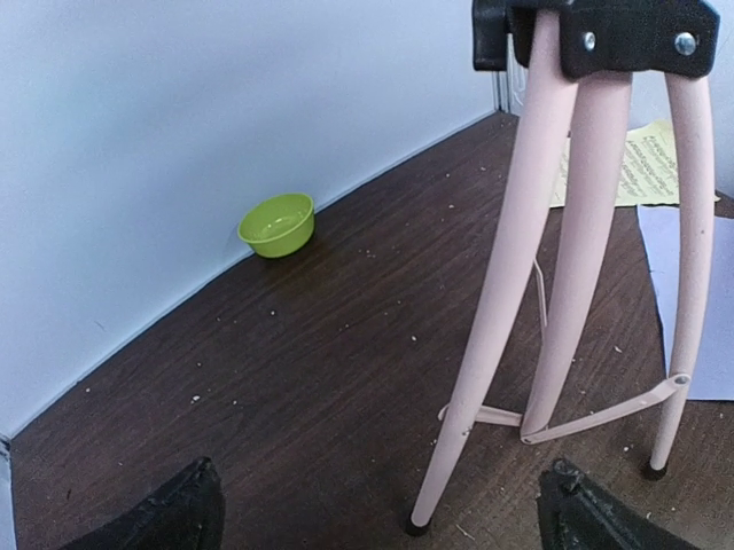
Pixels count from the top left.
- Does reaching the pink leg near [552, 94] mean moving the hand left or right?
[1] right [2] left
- [1]
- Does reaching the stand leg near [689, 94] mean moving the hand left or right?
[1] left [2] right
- [2]
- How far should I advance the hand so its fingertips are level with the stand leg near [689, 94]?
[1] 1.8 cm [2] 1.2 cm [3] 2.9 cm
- [3]
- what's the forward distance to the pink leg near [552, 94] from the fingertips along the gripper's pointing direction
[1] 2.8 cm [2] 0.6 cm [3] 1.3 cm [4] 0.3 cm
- [1]
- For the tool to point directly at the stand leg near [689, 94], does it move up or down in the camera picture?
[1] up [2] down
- [1]
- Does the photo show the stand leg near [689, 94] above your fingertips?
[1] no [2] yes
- [2]
